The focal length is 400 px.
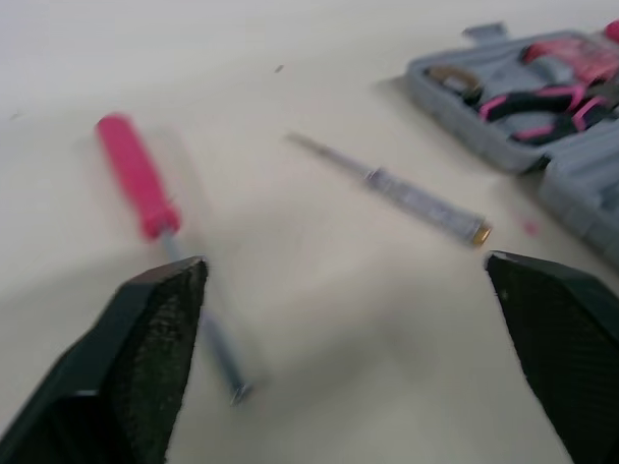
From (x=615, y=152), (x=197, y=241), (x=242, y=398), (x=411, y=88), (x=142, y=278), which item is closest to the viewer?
(x=142, y=278)

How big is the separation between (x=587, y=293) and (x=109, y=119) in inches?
9.28

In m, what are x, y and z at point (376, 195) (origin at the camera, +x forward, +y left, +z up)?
(0.215, -0.036, 0.019)

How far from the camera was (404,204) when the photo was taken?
0.696 feet

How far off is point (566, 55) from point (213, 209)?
30.4cm

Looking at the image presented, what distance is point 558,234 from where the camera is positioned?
20.2cm

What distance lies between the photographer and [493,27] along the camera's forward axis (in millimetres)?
339

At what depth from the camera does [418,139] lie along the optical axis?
24.9 cm

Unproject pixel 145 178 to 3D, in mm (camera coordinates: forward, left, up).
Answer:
(196, 80, 26)

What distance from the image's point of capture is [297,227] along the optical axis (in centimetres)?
19.8

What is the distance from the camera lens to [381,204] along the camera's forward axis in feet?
0.70

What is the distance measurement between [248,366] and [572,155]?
0.686 ft

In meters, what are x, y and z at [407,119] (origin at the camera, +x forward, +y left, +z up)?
(0.262, -0.065, 0.074)

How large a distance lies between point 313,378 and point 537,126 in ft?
0.72

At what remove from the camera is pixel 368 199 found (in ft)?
0.70

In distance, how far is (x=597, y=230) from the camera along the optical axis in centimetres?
19.3

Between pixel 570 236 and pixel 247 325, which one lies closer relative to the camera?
pixel 247 325

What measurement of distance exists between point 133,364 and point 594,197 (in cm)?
22.1

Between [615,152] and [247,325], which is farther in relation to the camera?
[615,152]

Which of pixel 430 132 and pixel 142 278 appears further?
pixel 430 132

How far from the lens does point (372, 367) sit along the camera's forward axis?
0.501 ft

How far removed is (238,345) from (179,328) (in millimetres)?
79

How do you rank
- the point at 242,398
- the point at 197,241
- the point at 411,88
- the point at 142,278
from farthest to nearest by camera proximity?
the point at 411,88 → the point at 197,241 → the point at 242,398 → the point at 142,278
